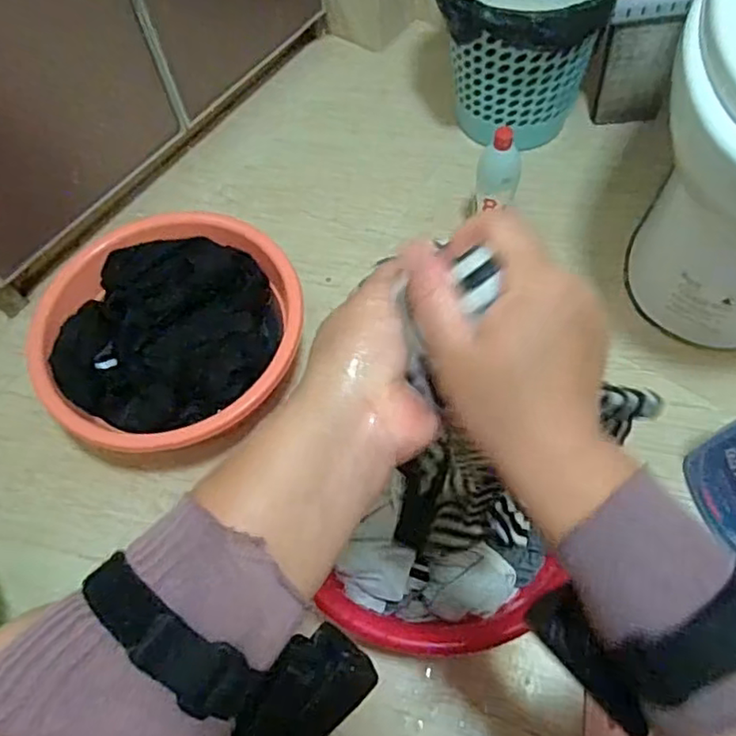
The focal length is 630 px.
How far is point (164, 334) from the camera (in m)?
0.804
